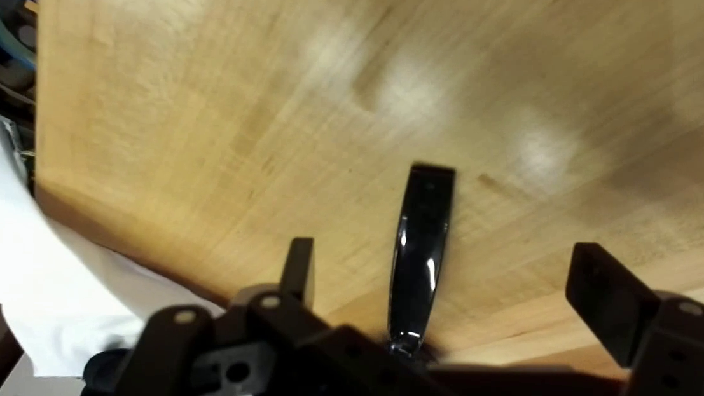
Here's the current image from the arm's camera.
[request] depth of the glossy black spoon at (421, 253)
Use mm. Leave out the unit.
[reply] 195
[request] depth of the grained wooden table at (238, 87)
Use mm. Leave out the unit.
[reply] 164
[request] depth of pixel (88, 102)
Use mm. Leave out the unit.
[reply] 190
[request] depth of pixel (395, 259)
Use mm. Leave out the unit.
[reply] 201
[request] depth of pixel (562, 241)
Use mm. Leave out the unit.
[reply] 185
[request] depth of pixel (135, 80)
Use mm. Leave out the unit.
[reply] 174
